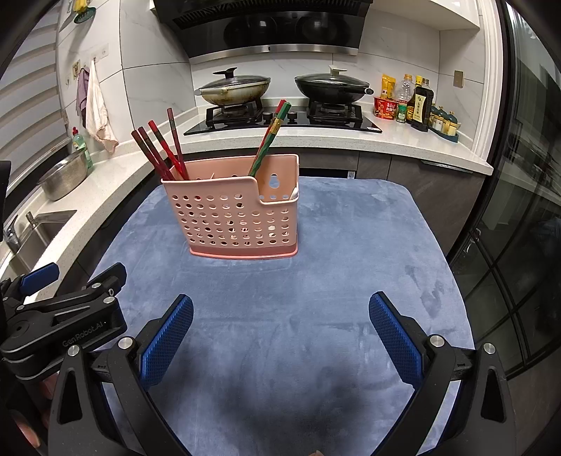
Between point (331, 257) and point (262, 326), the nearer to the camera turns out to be point (262, 326).
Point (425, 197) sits 0.729m from the camera.
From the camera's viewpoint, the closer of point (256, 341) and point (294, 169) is point (256, 341).
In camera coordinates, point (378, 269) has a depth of 0.316m.
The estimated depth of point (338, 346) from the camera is 0.236m.
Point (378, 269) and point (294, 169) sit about 0.199m from each other.
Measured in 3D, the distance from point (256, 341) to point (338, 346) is 0.102m.
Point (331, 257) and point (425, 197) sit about 0.659m from each other.
